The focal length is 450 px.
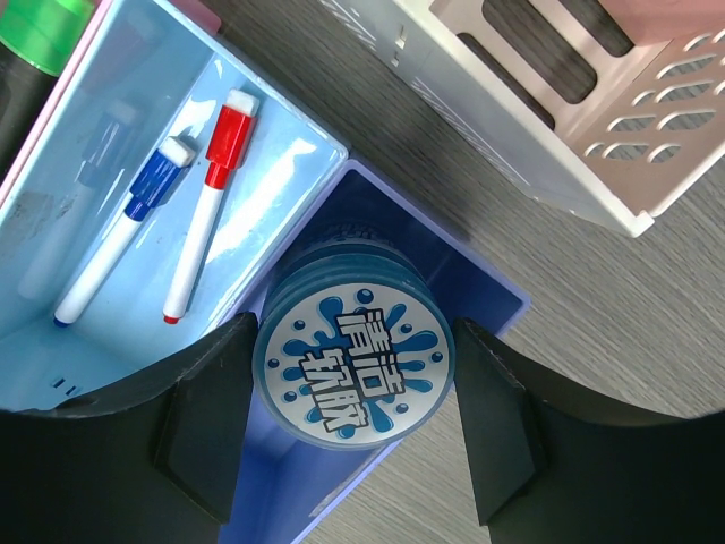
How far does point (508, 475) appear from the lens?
3.58 inches

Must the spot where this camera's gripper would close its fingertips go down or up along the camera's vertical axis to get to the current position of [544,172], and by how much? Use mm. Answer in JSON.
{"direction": "up", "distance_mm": 48}

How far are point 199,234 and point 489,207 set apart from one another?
0.432 ft

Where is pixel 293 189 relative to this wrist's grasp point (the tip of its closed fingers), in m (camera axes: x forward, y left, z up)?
(0.049, 0.029, 0.055)

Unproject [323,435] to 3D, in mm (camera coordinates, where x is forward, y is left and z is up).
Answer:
(139, 13, -52)

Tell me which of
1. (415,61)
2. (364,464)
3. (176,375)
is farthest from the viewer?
(364,464)

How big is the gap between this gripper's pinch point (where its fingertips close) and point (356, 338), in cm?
2.1

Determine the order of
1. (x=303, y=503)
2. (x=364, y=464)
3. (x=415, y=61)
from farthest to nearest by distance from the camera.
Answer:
(x=303, y=503) > (x=364, y=464) > (x=415, y=61)

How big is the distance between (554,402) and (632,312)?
171 mm

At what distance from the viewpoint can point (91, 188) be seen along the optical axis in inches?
6.98

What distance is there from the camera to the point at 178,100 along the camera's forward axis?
189mm

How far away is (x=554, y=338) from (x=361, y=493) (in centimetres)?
13.8

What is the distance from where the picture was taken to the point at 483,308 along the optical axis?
0.519 feet

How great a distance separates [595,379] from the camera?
227 mm

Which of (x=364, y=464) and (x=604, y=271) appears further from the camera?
(x=604, y=271)

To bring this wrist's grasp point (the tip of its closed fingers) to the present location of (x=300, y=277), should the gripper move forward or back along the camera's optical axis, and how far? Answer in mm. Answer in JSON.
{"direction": "back", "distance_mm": 18}

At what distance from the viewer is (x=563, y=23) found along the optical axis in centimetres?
17.8

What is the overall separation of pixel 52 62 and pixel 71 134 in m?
0.062

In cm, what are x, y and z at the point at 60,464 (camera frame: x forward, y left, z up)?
(5.2, 3.6, -2.3)

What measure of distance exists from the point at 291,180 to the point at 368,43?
0.065 m

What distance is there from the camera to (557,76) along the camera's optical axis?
0.604 ft

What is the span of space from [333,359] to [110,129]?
11.9 cm

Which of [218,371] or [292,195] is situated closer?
[218,371]

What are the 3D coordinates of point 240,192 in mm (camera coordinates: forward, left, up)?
(200, 56, 36)

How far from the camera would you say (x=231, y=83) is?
186 millimetres

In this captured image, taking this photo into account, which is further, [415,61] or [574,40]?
[574,40]

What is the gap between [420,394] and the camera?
13.7 centimetres
